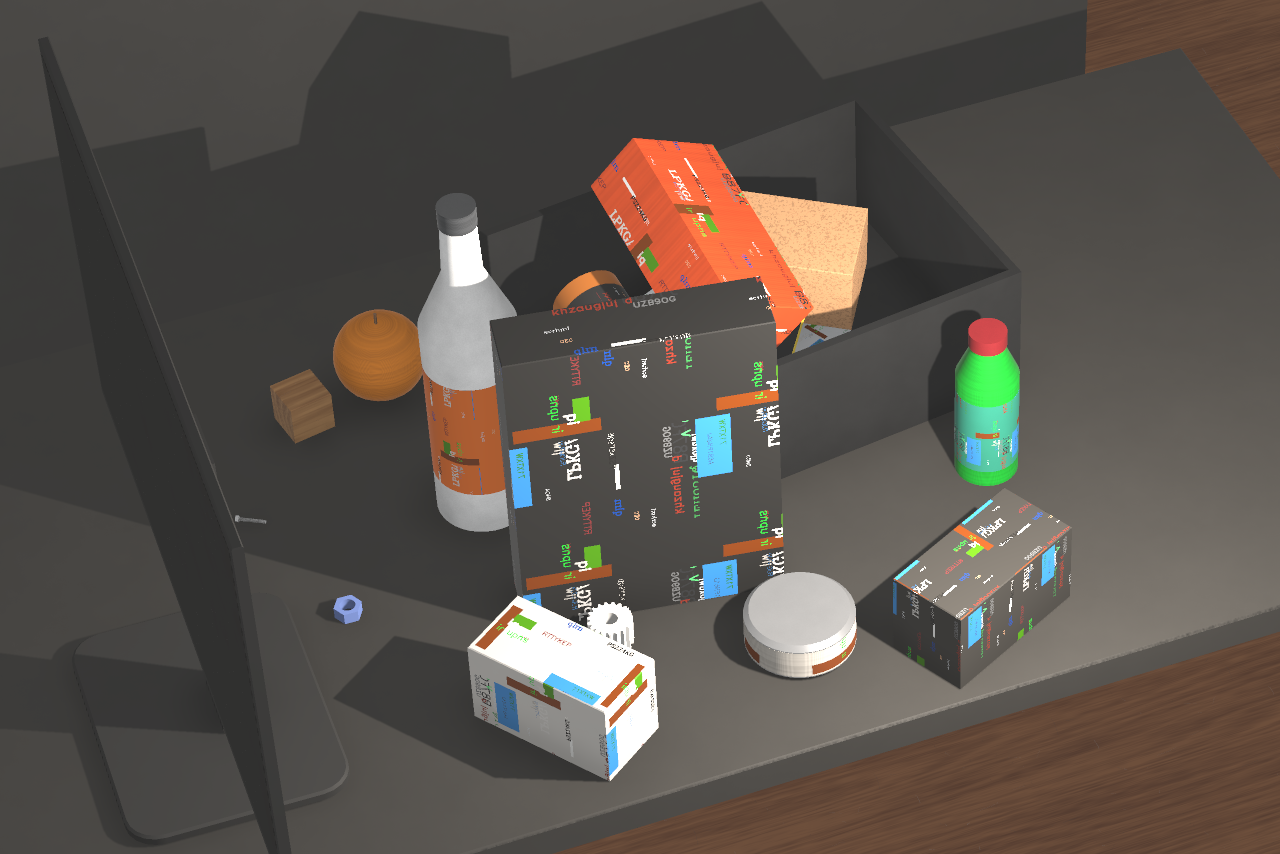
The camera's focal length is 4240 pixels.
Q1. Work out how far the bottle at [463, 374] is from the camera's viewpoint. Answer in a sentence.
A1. Relative to the camera, the bottle at [463, 374] sits at a depth of 3.20 metres.

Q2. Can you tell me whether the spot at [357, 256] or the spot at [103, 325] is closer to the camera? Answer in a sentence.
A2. Of the two, the spot at [357, 256] and the spot at [103, 325], the one nearest the camera is the spot at [103, 325].

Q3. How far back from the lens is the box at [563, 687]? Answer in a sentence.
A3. Measured from the camera, the box at [563, 687] is 3.08 metres away.

